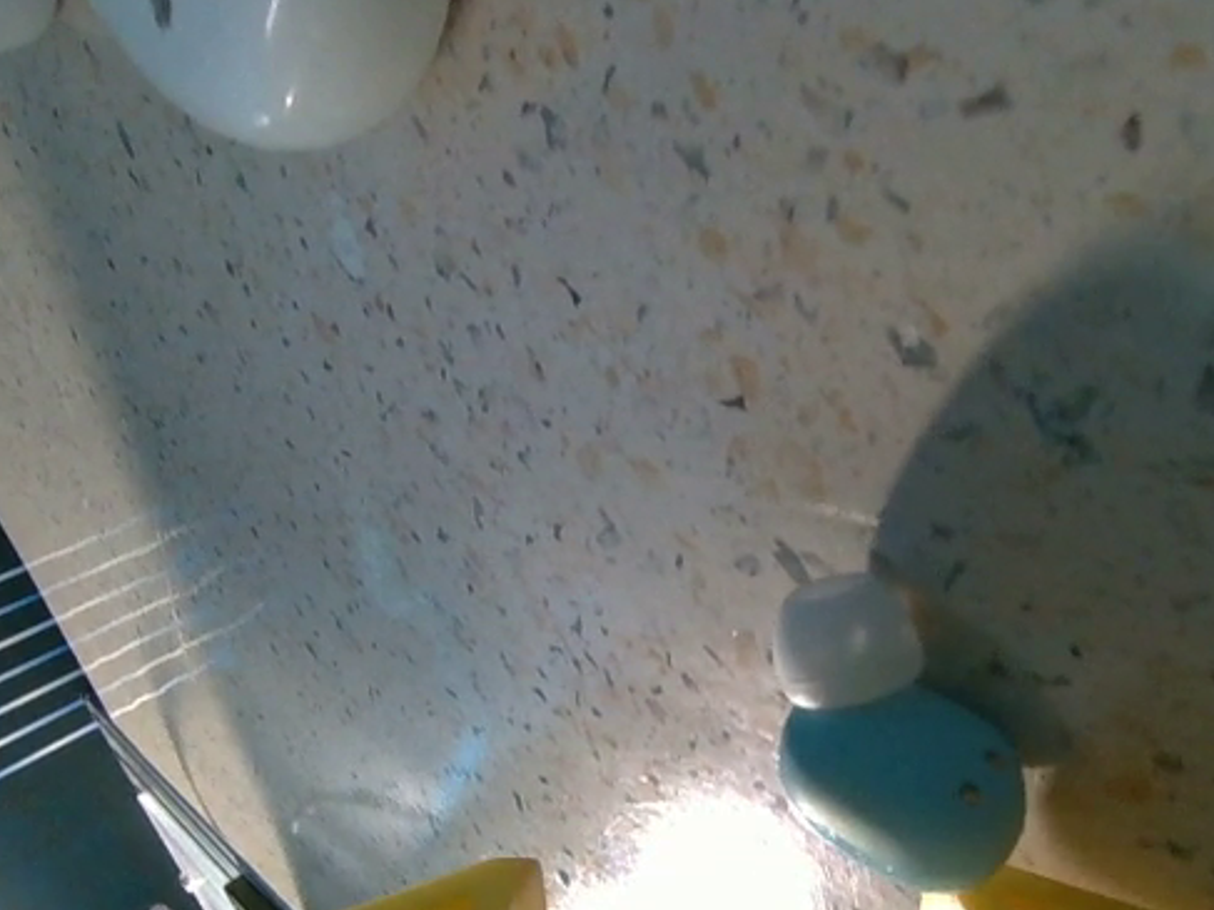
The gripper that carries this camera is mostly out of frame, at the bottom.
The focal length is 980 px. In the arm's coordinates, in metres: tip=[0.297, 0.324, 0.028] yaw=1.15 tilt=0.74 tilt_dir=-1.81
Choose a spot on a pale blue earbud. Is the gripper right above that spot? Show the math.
Pale blue earbud: at (908, 781)
Spot straight below the gripper: (840, 805)
Error right in the picture ≈ 0.013 m
Error up in the picture ≈ 0.021 m
Picture right, in the arm's axes = (cos(yaw), sin(yaw)) = (cos(1.15), sin(1.15)) = (0.408, 0.913)
Picture up, in the arm's axes = (-sin(yaw), cos(yaw)) = (-0.913, 0.408)
Move = error right × picture right + error up × picture up = 0.013 × (0.408, 0.913) + 0.021 × (-0.913, 0.408) = (-0.014, 0.020) m
Goal = tip + move = (0.297, 0.324) + (-0.014, 0.020) = (0.283, 0.344) m
Length of the move = √((-0.014)² + 0.020²) = 0.024 m
Lined up (within 0.02 m)? 0.024 ≥ 0.02, so no
